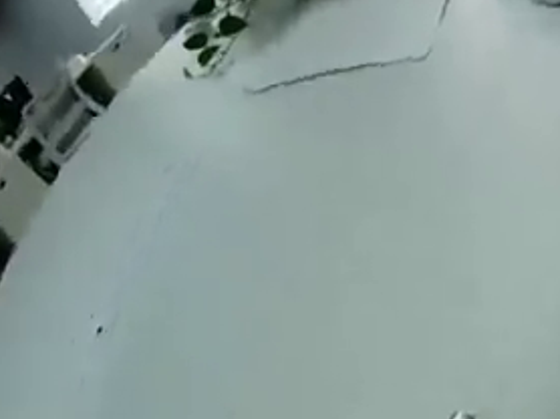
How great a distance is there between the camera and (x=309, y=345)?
265 millimetres

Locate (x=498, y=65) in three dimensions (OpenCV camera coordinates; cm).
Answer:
(19.2, -14.9, 35.7)

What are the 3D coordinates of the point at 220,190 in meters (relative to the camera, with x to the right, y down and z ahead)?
(-0.062, -0.021, 0.441)

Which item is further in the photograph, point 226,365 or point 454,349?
point 226,365

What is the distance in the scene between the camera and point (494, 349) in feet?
0.647

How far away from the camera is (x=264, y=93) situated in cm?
54.1

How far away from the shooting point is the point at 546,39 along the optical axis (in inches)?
14.01

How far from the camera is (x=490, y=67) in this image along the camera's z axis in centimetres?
36.0

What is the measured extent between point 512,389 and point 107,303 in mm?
409

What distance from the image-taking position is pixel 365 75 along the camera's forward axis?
44.9 centimetres

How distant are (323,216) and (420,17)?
1.093 feet

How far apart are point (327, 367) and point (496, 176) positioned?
176mm

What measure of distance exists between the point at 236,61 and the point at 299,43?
13.0 cm

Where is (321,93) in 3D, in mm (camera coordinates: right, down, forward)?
(38, -130, 467)

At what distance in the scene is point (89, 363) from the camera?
0.400m

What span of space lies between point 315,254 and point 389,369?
0.110m

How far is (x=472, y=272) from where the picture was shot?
234 mm

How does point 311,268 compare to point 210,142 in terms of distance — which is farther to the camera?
point 210,142

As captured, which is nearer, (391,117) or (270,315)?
(270,315)

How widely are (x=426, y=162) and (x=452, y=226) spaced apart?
70mm

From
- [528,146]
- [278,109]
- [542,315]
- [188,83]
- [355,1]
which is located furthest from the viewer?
[188,83]

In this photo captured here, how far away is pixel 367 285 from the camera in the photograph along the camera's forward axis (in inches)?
10.62

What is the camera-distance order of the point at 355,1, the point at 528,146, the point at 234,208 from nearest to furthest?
1. the point at 528,146
2. the point at 234,208
3. the point at 355,1
